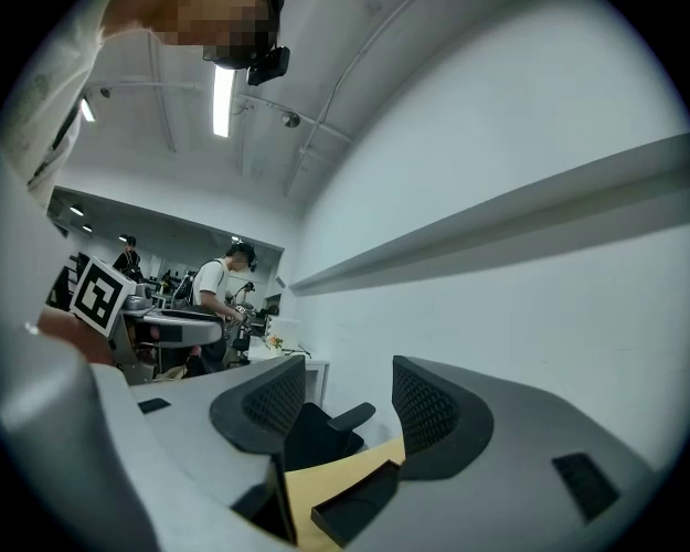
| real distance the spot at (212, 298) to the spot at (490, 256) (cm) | 164.8 |
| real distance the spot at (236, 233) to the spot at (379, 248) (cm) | 277.9 |
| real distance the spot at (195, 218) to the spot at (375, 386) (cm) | 345.6 |
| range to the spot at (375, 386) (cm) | 81.3 |
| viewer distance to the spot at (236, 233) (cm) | 259.5 |
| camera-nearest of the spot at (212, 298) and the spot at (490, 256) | spot at (490, 256) |
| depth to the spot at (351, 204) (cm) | 127.3 |
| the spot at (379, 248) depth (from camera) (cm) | 86.9 |
